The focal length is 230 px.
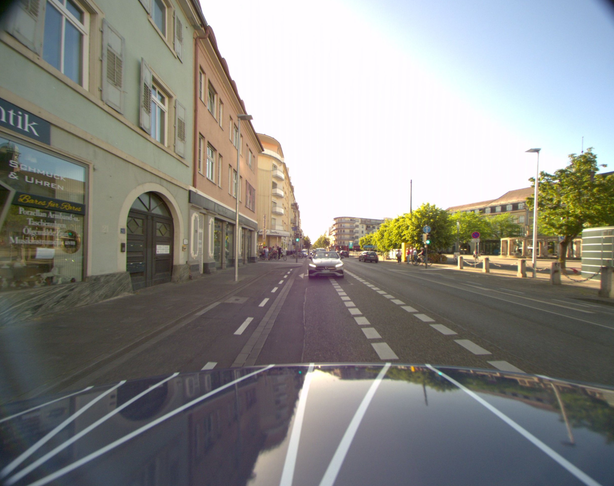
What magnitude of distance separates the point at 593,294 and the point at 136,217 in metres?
17.0

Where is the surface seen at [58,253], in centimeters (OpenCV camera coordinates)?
(-569, 25, 532)

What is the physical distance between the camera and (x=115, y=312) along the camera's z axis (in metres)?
5.42

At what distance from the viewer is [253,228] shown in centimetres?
2073

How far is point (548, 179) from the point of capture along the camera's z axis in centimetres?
1484

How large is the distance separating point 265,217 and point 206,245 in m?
21.4

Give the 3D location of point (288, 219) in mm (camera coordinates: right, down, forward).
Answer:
(-4048, -5240, 51715)

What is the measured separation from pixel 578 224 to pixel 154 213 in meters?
23.7

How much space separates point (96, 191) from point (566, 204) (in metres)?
22.4

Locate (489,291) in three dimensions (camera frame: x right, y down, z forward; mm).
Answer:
(8087, 2132, 9709)

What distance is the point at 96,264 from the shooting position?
18.6ft

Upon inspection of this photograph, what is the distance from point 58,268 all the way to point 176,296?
107 inches

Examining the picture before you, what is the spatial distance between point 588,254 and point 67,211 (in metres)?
21.1

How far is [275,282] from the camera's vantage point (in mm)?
11065

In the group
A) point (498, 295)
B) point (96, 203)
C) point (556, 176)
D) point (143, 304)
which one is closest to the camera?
point (96, 203)

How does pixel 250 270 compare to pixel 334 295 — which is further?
pixel 250 270

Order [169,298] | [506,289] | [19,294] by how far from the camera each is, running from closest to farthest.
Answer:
[19,294]
[169,298]
[506,289]

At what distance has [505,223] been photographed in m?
72.6

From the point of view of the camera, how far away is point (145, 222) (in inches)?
300

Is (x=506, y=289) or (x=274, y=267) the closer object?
(x=506, y=289)

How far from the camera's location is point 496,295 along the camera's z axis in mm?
8517

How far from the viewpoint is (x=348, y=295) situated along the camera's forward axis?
7.95 metres

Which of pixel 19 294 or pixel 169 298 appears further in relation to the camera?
pixel 169 298
